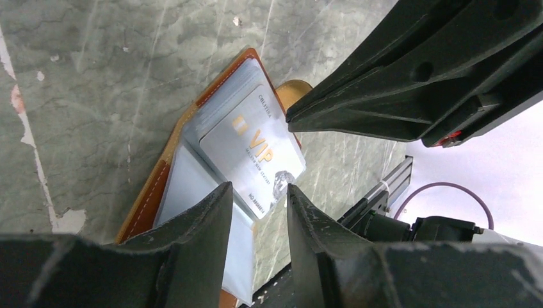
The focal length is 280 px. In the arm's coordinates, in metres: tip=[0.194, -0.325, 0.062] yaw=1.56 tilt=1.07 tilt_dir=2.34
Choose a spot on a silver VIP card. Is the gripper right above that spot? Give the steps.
Silver VIP card: pixel (250, 147)
Going straight down, the gripper lands at: (220, 177)
Gap right in the image ≈ 0.021 m
Gap up in the image ≈ 0.015 m
Image right, in the arm's axes = (cos(yaw), sin(yaw)) = (cos(1.56), sin(1.56)) = (0.011, 1.000)
Image up, in the arm's axes = (-sin(yaw), cos(yaw)) = (-1.000, 0.011)
Move = gap right × image right + gap up × image up = 0.021 × (0.011, 1.000) + 0.015 × (-1.000, 0.011) = (-0.015, 0.021) m
Target = tip + move = (0.194, -0.325) + (-0.015, 0.021) = (0.179, -0.304) m
Length of the move = √((-0.015)² + 0.021²) = 0.026 m
Lined up (within 0.02 m)? 0.026 ≥ 0.02, so no
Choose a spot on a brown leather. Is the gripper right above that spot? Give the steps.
Brown leather: pixel (138, 221)
Going straight down, the gripper lands at: (220, 177)
Gap right in the image ≈ -0.044 m
Gap up in the image ≈ -0.018 m
Image right, in the arm's axes = (cos(yaw), sin(yaw)) = (cos(1.56), sin(1.56)) = (0.011, 1.000)
Image up, in the arm's axes = (-sin(yaw), cos(yaw)) = (-1.000, 0.011)
Move = gap right × image right + gap up × image up = -0.044 × (0.011, 1.000) + (-0.018) × (-1.000, 0.011) = (0.018, -0.044) m
Target = tip + move = (0.194, -0.325) + (0.018, -0.044) = (0.212, -0.369) m
Length of the move = √(0.018² + (-0.044)²) = 0.048 m
Lined up (within 0.02 m)? 0.048 ≥ 0.02, so no
